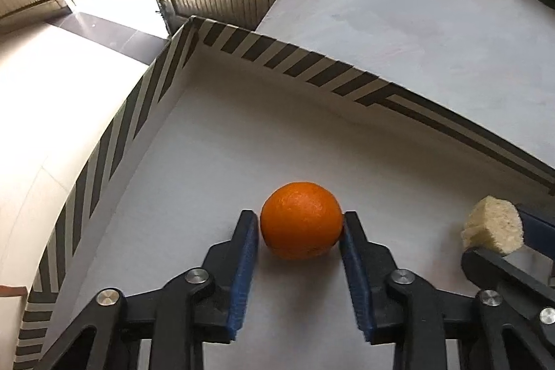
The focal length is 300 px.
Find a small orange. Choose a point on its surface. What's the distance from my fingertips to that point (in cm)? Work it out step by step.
Where the fingertips would meet: at (296, 228), depth ≈ 13.1 cm
Small orange: at (301, 219), depth ≈ 10.3 cm
Forward = object depth − fingertip depth = 10.3 − 13.1 = -2.8 cm
Right of the fingertips ≈ 0.2 cm
Down from the fingertips ≈ -1.0 cm
Total distance = √(forward² + right² + down²) = √((-2.8)² + 0.2² + (-1.0)²) = 3.0 cm
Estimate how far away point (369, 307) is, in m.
0.070
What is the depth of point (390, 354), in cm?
10.9
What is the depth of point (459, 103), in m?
0.162
